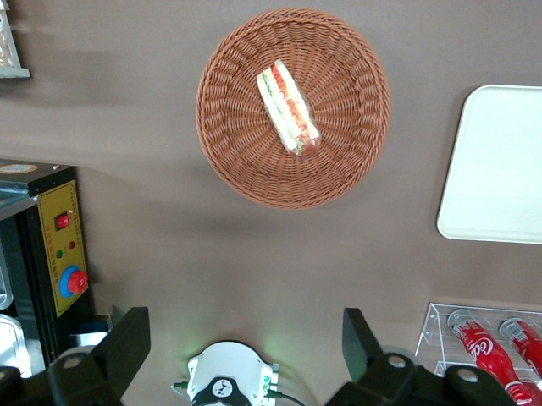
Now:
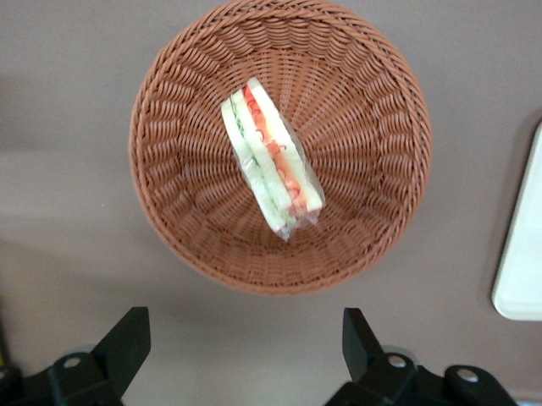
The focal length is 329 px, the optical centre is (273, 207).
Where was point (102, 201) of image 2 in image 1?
[167, 143]
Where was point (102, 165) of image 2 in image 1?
[170, 117]
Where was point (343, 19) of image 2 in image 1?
[336, 24]
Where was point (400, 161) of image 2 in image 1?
[371, 119]
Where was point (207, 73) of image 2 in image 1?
[248, 55]
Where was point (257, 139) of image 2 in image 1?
[280, 97]
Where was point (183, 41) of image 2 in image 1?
[237, 34]
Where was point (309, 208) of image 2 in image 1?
[311, 137]
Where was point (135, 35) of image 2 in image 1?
[200, 29]
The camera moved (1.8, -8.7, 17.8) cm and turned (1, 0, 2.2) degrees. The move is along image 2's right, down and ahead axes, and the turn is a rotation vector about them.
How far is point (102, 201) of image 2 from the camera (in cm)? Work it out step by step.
Same point in image 1: (167, 143)
Lens distortion: small
Without the rotation = (167, 143) rotated by (-1, 0, -2.2) degrees = (165, 153)
Shift in x = 165 - 102 = 63 px
Pixels from centre = 165 - 273 = -108 px
Depth = (focal length × move right - pixels from centre × move ahead) / shift = (329 × 1.8 - (-108) × 17.8) / 63 = (592.2 - (-1922.4)) / 63 = 2514.6 / 63 = 39.9 cm
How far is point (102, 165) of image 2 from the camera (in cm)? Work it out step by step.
Same point in image 1: (170, 117)
Lens distortion: small
Without the rotation = (170, 117) rotated by (-1, 0, -2.2) degrees = (167, 127)
Shift in x = 167 - 102 = 65 px
Pixels from centre = 167 - 273 = -106 px
Depth = (focal length × move right - pixels from centre × move ahead) / shift = (329 × 1.8 - (-106) × 17.8) / 65 = (592.2 - (-1886.8)) / 65 = 2479 / 65 = 38.1 cm
